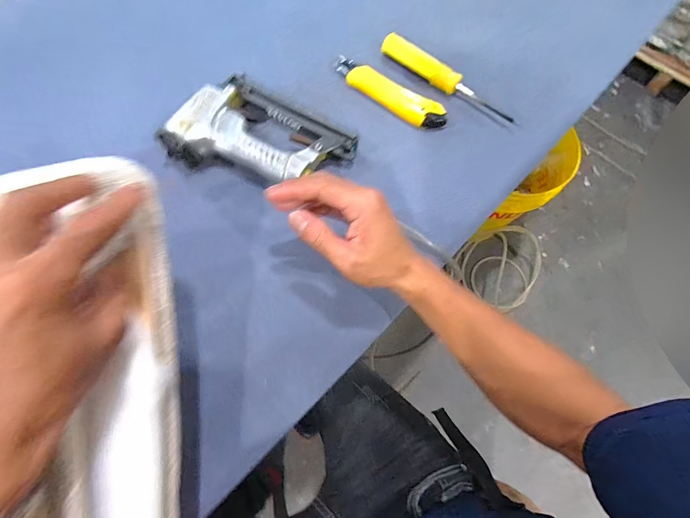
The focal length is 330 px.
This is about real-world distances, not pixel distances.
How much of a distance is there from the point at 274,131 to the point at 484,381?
0.36 m

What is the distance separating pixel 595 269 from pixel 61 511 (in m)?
1.43

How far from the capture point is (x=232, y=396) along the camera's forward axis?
0.32 meters

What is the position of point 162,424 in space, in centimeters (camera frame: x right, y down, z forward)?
(-12.4, 11.3, 22.5)

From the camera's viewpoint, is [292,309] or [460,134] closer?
[292,309]

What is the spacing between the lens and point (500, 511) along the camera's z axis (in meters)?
0.39

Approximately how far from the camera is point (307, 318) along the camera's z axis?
0.35m

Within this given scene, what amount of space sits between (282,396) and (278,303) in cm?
9.3

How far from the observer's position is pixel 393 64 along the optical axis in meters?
0.45

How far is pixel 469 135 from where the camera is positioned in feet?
1.36

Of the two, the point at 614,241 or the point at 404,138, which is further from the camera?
the point at 614,241

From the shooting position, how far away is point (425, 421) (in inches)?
21.62

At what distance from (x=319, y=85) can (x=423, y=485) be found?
1.846ft

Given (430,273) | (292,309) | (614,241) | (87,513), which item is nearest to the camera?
(87,513)

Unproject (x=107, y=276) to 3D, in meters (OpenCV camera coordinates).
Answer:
(-0.139, 0.011, 0.194)

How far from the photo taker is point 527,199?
0.88m

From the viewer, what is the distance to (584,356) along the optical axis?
1.04 m

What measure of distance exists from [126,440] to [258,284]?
174mm

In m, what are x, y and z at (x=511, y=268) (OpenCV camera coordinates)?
(0.575, 0.034, 1.136)

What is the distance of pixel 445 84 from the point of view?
0.43m

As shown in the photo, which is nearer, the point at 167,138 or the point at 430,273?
the point at 430,273

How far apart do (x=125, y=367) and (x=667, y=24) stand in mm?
1978

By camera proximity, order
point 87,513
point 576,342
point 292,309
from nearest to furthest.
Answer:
1. point 87,513
2. point 292,309
3. point 576,342
